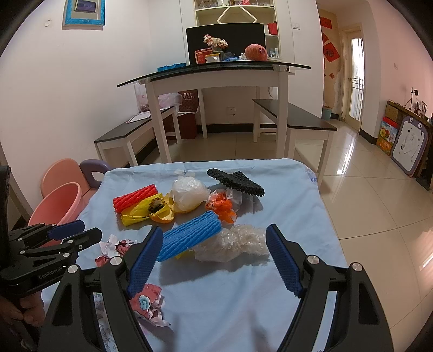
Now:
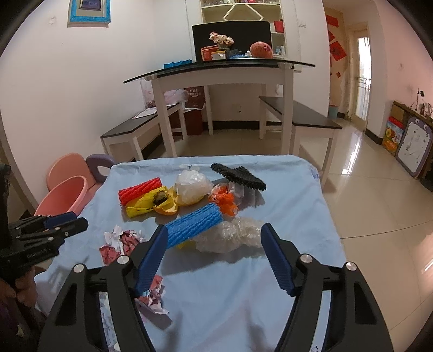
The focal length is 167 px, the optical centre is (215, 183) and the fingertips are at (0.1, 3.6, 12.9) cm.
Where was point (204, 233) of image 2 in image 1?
[203, 243]
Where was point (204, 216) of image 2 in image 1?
[203, 225]
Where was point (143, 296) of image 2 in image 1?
[142, 309]
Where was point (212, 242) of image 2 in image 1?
[211, 251]
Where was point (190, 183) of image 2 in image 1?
[187, 191]
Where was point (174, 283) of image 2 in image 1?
[173, 294]
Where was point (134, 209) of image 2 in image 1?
[130, 217]
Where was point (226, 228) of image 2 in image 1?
[225, 237]
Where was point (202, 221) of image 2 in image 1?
[201, 231]
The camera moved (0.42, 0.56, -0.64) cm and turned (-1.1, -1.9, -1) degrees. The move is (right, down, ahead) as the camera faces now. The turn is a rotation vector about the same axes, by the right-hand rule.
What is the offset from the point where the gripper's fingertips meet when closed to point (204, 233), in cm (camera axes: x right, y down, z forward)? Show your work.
Match in image 1: (203, 243)
Lens distortion: small
Corrected for the turn = (203, 243) rotated by (1.1, 1.9, 1) degrees = (208, 239)
Parallax in y = 239 − 233 = 6 px, too small to triangulate
Depth ≈ 19.8 cm
Right of the camera ≈ -1.4 cm
Down from the camera ≈ 6.1 cm
From the fingertips = (right, down, depth) − fingertips = (-1.4, 6.1, 19.8) − (0.1, 3.6, 12.9) = (-1.5, 2.5, 6.9) cm
If I closed now, would that point be between the fingertips? no
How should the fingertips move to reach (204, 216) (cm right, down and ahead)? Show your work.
Match in image 1: (203, 225)
Lens distortion: small
Corrected for the turn = (203, 225) rotated by (1.1, 1.9, 1) degrees = (208, 221)
Parallax in y = 221 − 216 = 5 px, too small to triangulate
Depth ≈ 19.4 cm
Right of the camera = (x − centre x) × depth ÷ focal length = (204 − 215) × 19.4 ÷ 167 = -1.3 cm
Down from the camera = (y − centre y) × depth ÷ focal length = (216 − 183) × 19.4 ÷ 167 = 3.8 cm
From the fingertips = (right, down, depth) − fingertips = (-1.3, 3.8, 19.4) − (0.1, 3.6, 12.9) = (-1.4, 0.2, 6.5) cm
If I closed now, would that point be between the fingertips? no
